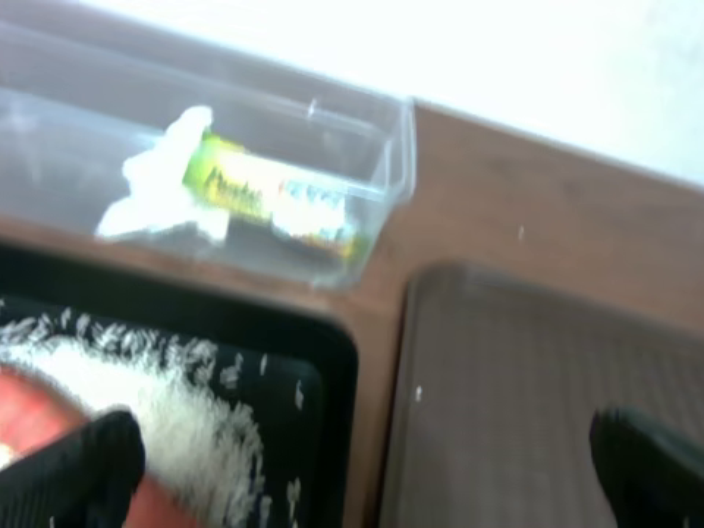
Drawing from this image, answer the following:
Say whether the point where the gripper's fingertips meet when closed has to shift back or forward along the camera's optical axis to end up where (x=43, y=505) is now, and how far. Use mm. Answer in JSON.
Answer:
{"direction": "back", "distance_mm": 20}

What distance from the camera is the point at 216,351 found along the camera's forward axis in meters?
0.28

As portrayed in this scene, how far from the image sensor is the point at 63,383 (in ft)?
0.80

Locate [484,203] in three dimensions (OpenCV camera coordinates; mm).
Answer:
(130, -60, 462)

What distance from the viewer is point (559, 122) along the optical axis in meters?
0.58

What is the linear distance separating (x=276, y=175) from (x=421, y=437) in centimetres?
17.1

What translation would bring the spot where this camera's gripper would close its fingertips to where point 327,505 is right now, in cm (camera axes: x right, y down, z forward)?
(-1.3, 7.9, 12.8)

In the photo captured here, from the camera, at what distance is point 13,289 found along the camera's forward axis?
26.8 centimetres

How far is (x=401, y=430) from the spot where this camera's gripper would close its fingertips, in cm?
19.0

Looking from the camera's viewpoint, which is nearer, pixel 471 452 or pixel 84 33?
pixel 471 452

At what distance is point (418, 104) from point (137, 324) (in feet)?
1.38

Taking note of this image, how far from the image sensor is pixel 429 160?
0.49 meters

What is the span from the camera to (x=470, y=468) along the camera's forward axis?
269 millimetres

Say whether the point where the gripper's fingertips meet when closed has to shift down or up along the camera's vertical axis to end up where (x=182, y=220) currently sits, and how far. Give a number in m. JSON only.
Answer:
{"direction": "up", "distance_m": 0.061}

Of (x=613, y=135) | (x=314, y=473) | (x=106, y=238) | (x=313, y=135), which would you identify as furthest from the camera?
(x=613, y=135)

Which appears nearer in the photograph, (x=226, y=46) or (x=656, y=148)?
(x=226, y=46)

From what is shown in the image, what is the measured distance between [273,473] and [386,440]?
0.07 meters

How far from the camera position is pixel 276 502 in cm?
23.2

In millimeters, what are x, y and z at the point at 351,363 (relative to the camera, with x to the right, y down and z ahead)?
(0, 53, 256)

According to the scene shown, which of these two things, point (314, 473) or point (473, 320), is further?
point (473, 320)

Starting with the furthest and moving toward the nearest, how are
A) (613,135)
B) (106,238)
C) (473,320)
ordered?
(613,135) → (473,320) → (106,238)

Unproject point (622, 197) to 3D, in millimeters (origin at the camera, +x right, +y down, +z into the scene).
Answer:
(316, -78, 546)

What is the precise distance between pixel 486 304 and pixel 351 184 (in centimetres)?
16.2

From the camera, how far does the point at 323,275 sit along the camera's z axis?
0.33m

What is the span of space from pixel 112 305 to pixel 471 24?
0.46m

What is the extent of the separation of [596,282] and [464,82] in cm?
28.6

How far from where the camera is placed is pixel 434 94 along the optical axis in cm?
57.7
